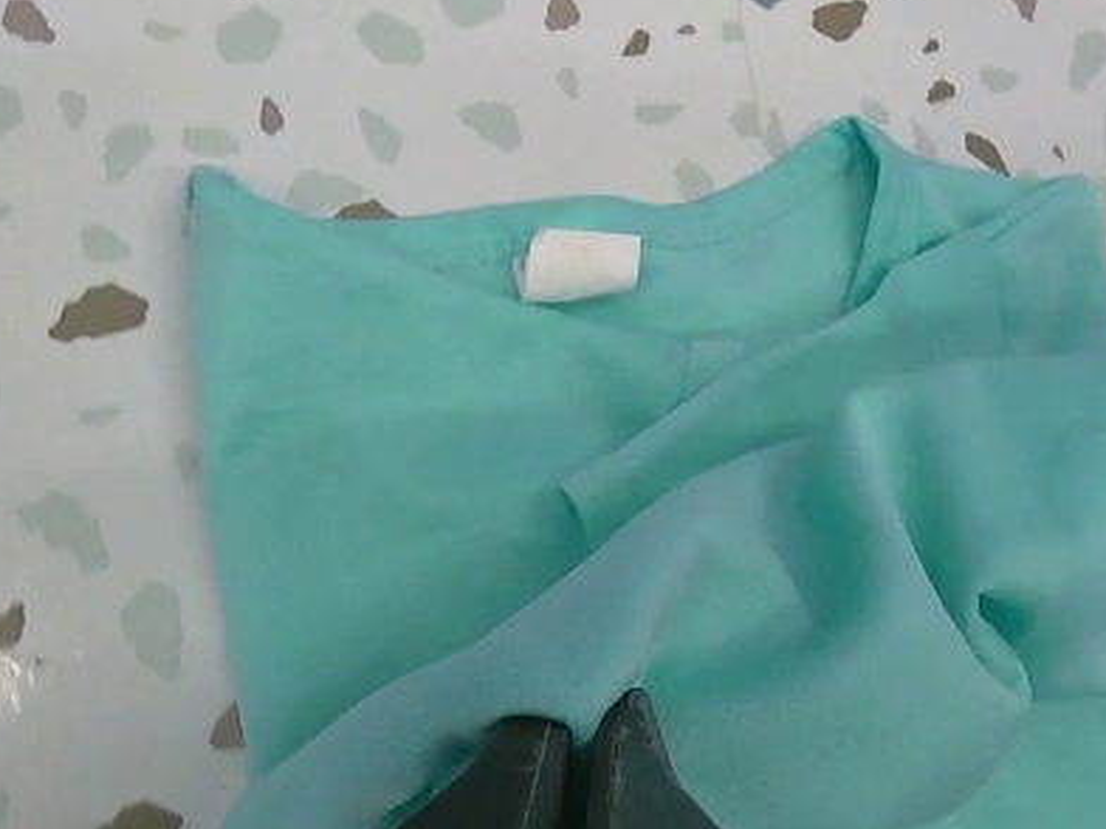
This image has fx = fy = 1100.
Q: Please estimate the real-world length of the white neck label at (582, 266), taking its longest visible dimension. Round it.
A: approximately 3cm
